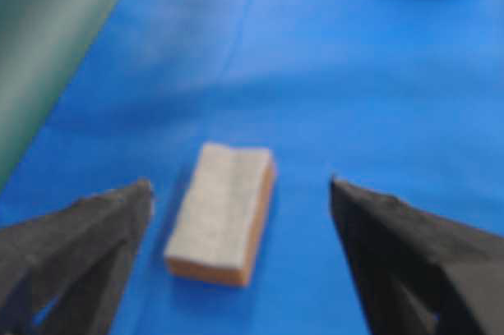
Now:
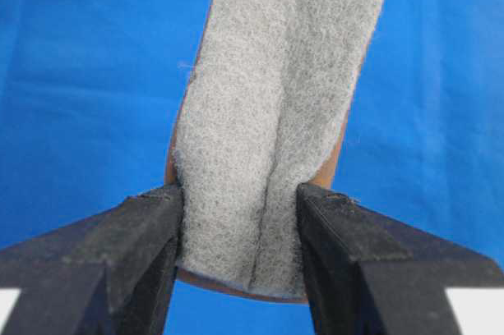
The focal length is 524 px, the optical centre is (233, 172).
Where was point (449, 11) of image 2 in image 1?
out of view
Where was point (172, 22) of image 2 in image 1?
[308, 112]
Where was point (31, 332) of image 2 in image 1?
on the gripper
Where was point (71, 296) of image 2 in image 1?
on the gripper
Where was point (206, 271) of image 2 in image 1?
moved
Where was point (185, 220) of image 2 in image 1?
moved
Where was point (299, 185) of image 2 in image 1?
moved
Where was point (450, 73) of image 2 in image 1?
out of view
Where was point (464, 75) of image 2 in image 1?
out of view
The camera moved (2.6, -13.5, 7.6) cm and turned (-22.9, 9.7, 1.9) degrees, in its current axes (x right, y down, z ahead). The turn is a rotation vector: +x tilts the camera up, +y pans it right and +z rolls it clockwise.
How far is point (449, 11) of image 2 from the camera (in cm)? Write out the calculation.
Match in image 1: out of view, so can't triangulate
Depth by eye ≈ 33.6 cm
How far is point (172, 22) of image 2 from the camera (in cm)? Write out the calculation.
Match in image 1: (308, 112)
Lens distortion: small
With the camera's turn undone = (308, 112) rotated by (22.9, -9.7, -1.9) degrees = (216, -124)
Parallax in y = -124 - 22 = -146 px
Pixels from centre = -124 - 172 = -296 px
Depth = (focal length × move down - pixels from centre × move ahead) / parallax = (524 × (-13.5) - (-296) × 7.6) / (-146) = (-7074 - (-2249.6)) / (-146) = -4824.4 / (-146) = 33.0 cm
